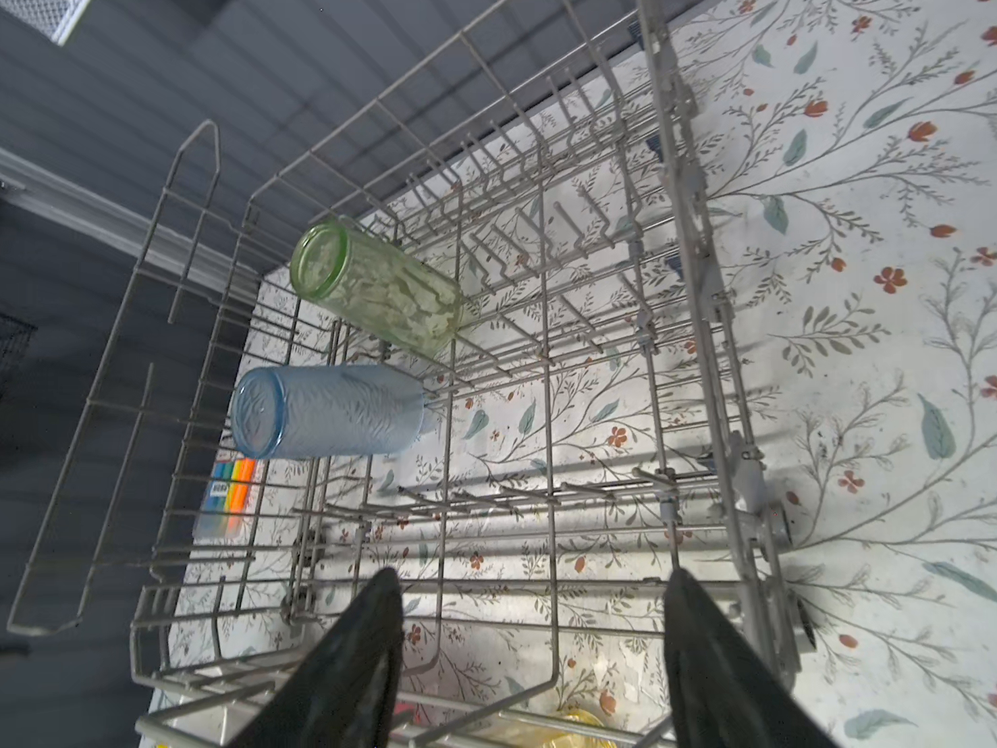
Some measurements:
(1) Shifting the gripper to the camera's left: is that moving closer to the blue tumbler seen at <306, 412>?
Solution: yes
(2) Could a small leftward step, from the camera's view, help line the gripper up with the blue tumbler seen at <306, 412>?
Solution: yes
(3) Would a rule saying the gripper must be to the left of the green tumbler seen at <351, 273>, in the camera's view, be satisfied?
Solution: no
